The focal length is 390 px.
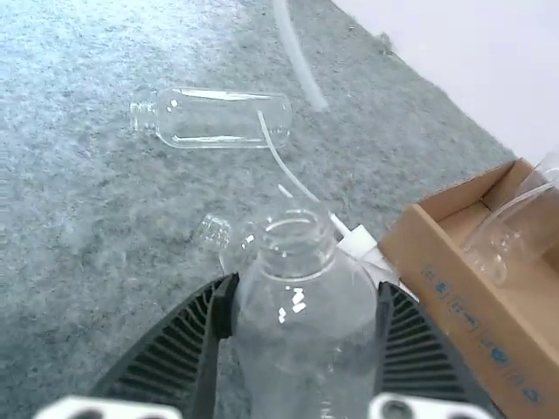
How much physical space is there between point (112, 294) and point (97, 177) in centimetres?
8.3

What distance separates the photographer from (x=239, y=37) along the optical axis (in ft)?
1.38

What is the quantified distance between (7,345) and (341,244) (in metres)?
0.18

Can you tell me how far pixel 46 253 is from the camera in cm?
20.5

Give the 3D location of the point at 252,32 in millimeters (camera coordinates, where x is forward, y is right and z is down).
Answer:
(438, -40, -196)

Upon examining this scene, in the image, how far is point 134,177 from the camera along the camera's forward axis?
0.836 ft

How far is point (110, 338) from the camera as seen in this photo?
187 mm

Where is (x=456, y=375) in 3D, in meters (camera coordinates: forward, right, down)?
(0.082, 0.035, 0.034)

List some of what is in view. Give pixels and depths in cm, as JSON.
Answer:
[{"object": "cardboard box", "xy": [455, 252], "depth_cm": 21.3}]

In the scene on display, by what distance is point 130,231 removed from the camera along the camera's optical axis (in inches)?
8.97

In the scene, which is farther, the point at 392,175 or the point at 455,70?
the point at 455,70

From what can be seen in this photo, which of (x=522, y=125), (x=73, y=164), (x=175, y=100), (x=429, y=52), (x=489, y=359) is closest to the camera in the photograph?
(x=489, y=359)

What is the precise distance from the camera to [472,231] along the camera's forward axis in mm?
318

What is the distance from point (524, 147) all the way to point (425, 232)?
0.28 meters

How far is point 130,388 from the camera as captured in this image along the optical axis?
3.09 inches

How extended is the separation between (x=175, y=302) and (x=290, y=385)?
106mm

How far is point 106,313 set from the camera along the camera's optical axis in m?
0.19

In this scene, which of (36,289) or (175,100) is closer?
(36,289)
